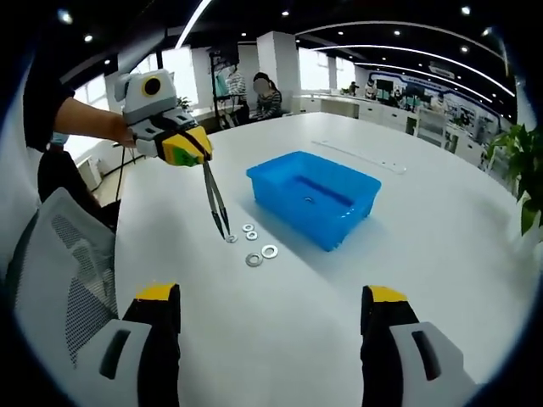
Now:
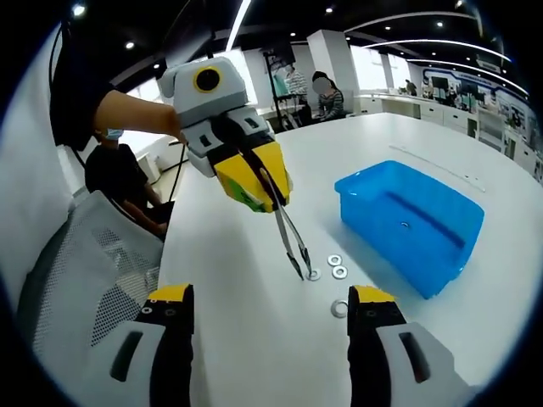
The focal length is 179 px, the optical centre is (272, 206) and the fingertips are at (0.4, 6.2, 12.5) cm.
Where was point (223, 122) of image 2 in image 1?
[160, 119]
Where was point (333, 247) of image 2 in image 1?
[246, 218]
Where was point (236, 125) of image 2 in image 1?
[170, 120]
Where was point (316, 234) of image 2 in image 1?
[234, 210]
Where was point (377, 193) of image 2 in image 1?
[287, 177]
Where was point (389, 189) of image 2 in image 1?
[298, 174]
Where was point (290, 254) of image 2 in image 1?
[214, 212]
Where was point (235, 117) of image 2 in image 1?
[168, 115]
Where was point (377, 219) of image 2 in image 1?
[283, 195]
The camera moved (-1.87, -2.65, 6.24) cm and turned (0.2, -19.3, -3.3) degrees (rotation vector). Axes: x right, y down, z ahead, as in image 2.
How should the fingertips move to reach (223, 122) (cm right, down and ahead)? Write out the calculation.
In image 1: (160, 119)
Lens distortion: too large to triangulate
Depth by eye ≈ 16.3 cm
Right of the camera ≈ -5.0 cm
Down from the camera ≈ -8.6 cm
From the fingertips = (right, down, depth) - fingertips = (-5.0, -8.6, 16.3) - (0.4, 6.2, 12.5) = (-5.4, -14.8, 3.8) cm
Would closing now pinch that exact spot? no
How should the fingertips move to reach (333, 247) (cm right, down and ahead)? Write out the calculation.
In image 1: (246, 218)
Lens distortion: too large to triangulate
Depth by eye ≈ 19.0 cm
Right of the camera ≈ 6.8 cm
Down from the camera ≈ 4.5 cm
From the fingertips = (right, down, depth) - fingertips = (6.8, 4.5, 19.0) - (0.4, 6.2, 12.5) = (6.4, -1.7, 6.5) cm
Would closing now pinch that exact spot? no
